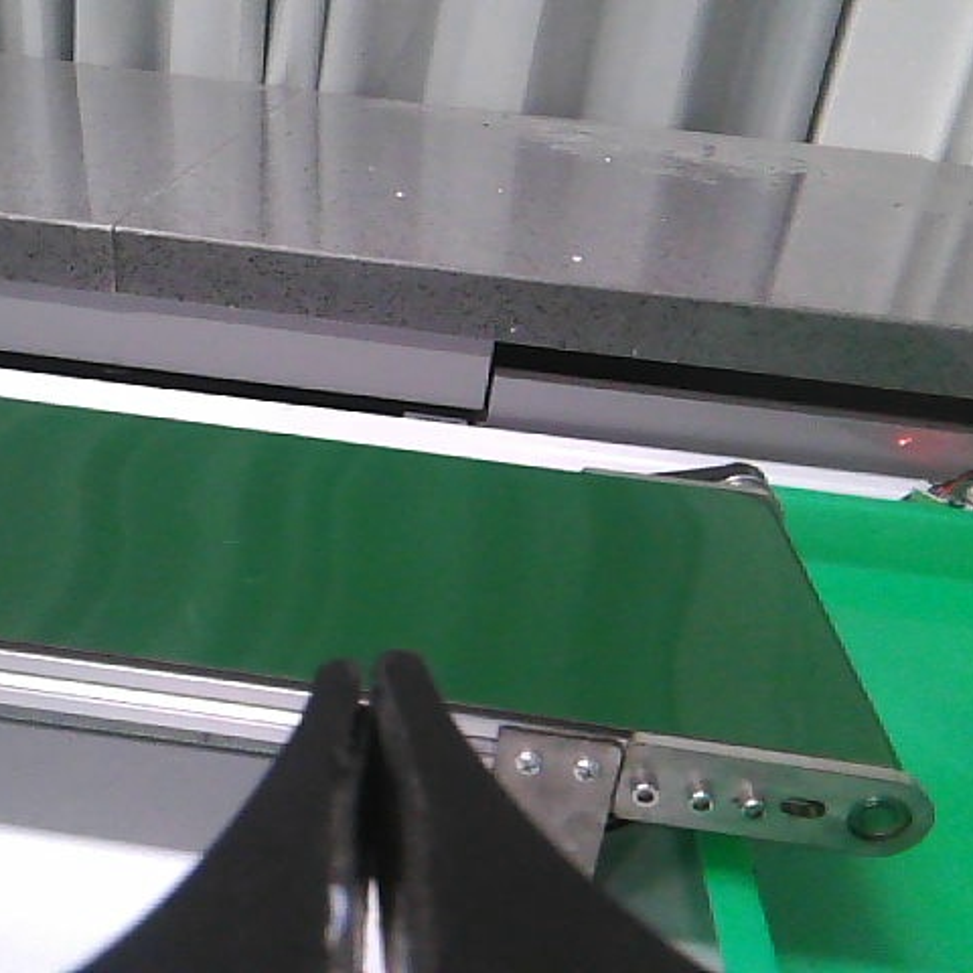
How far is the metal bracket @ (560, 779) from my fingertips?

7.0 in in a straight line.

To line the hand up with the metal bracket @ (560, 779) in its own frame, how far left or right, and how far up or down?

It's 2.0 in to the right and 4.3 in down in the gripper's frame.

